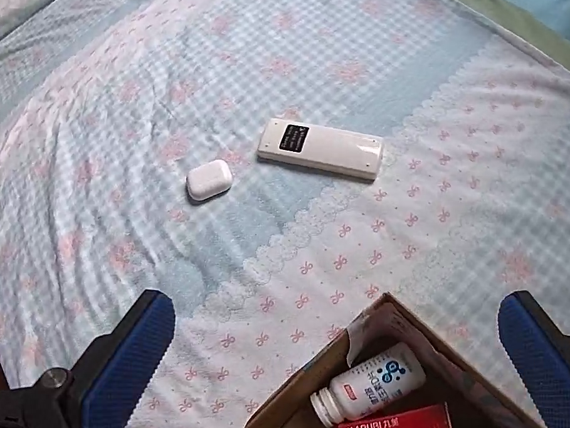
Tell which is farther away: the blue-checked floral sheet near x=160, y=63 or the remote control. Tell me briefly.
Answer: Probably the blue-checked floral sheet.
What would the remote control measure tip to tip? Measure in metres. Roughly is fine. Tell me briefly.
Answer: Around 0.15 m long.
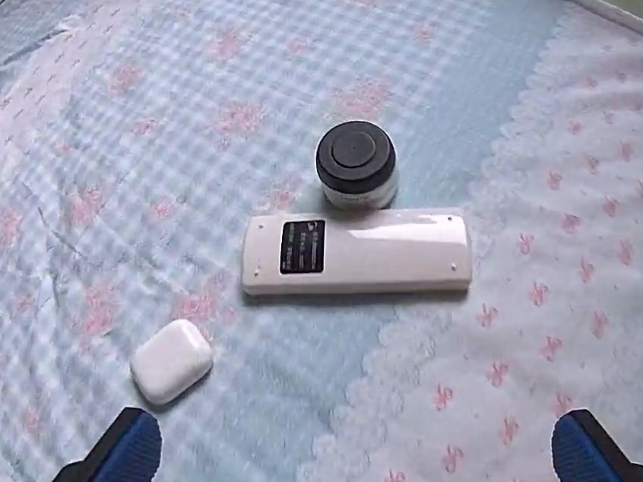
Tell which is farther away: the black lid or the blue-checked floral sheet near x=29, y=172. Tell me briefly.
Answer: Probably the blue-checked floral sheet.
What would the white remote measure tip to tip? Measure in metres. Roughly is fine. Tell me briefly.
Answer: Around 0.15 m long.
